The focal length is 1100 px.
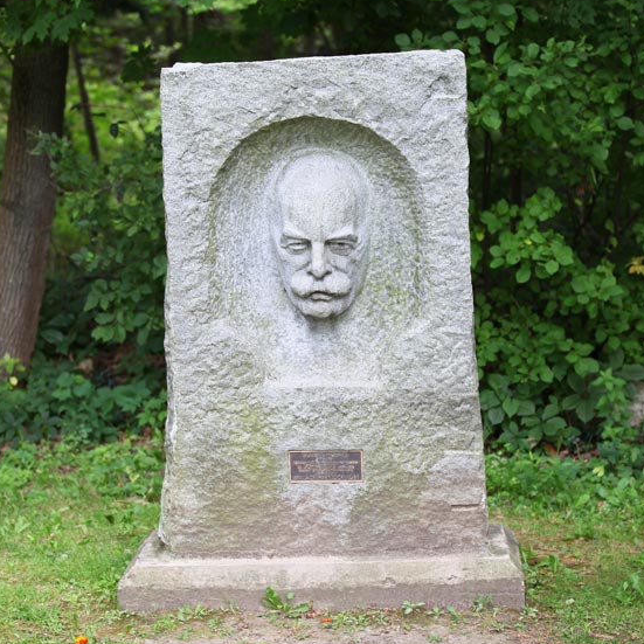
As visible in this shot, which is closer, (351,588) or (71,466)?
(351,588)

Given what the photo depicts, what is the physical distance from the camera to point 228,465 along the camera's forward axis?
3.89m

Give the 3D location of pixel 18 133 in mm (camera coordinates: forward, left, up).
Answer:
(6548, 1804, 1117)

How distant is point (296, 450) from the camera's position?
3.88 metres

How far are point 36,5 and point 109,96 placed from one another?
5863 millimetres

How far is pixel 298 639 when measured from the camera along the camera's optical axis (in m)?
3.64

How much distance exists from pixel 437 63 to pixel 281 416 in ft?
4.35

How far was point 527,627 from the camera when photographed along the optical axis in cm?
371

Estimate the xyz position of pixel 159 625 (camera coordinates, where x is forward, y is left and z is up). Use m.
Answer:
(3.77, 0.55, -1.04)

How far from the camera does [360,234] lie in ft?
12.6

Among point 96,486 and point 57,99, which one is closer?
point 96,486

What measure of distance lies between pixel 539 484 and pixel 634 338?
1178 mm

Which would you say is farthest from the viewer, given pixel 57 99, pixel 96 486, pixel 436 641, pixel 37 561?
pixel 57 99

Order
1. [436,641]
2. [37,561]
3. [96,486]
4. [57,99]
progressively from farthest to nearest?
[57,99] > [96,486] > [37,561] > [436,641]

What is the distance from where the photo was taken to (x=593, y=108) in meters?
5.58

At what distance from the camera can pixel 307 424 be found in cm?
387

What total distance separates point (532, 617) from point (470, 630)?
0.83 ft

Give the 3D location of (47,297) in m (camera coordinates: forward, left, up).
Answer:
(7.57, 1.88, 0.17)

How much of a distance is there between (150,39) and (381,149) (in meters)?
7.28

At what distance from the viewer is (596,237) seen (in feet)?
21.5

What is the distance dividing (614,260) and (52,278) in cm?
395

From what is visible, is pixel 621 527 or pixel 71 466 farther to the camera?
pixel 71 466

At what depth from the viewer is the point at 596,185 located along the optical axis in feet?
20.2
